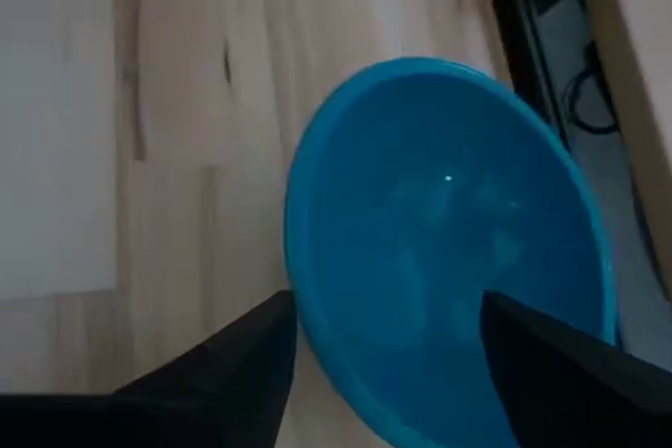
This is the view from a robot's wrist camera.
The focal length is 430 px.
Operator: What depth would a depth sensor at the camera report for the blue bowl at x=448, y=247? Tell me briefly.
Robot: Around 208 mm.
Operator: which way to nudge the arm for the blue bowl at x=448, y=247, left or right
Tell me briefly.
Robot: Confirmed: right.
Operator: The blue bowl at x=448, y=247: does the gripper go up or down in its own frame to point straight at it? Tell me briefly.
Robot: The gripper should go down.
